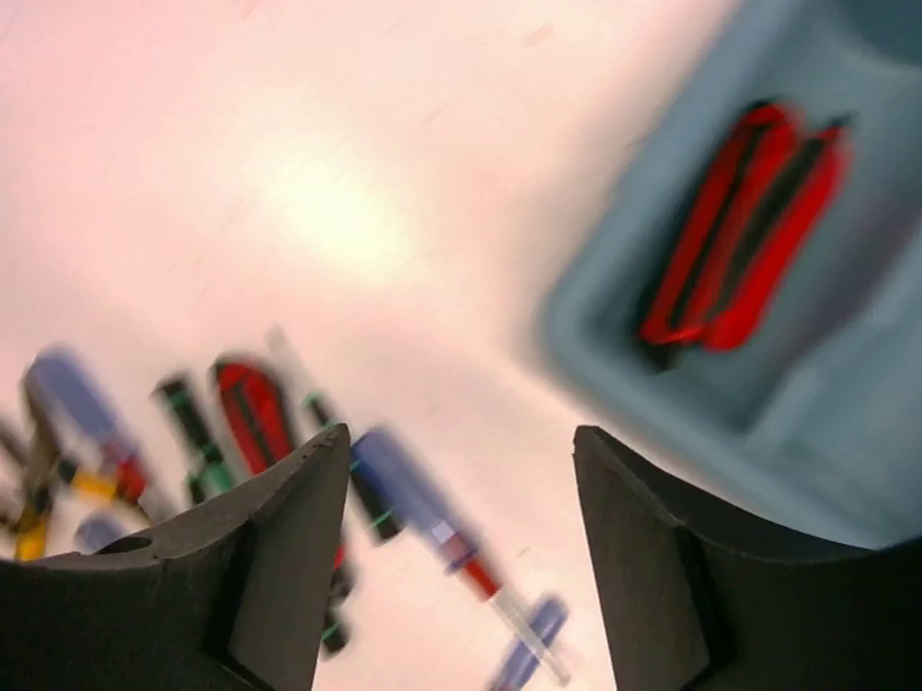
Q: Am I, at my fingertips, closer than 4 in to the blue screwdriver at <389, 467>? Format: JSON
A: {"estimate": false}
